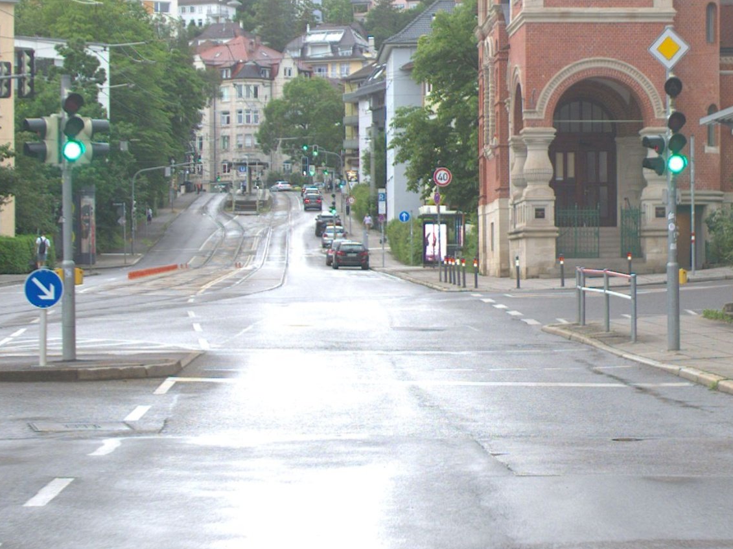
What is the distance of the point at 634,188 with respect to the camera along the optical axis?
2802 inches

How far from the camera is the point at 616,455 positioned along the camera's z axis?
15.4m

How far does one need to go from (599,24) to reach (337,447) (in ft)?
172

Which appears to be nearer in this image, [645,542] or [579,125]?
[645,542]

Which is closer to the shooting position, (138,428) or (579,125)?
(138,428)

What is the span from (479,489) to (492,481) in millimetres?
367

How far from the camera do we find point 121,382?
76.3 ft

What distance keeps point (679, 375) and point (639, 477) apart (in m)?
11.6

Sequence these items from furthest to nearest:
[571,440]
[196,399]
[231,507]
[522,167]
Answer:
[522,167], [196,399], [571,440], [231,507]

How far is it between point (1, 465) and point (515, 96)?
64.0m

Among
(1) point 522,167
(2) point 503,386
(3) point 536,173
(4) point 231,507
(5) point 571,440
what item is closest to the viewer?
(4) point 231,507

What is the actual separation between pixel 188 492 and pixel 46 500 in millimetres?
886

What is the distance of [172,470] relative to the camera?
14153mm

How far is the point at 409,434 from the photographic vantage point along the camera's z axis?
660 inches

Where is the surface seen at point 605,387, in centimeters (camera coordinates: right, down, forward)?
(245, 115, 2279)

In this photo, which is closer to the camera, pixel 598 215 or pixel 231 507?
pixel 231 507

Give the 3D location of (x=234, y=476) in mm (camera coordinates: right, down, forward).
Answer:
(-837, 1274, 14050)

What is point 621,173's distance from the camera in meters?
71.1

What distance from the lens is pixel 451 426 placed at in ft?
57.8

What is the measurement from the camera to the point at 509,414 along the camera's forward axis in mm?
19116

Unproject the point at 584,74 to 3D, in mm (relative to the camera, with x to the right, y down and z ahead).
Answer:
(6562, -6005, 66837)

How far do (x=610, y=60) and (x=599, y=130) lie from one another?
4.65 meters

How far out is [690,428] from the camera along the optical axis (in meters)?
17.6
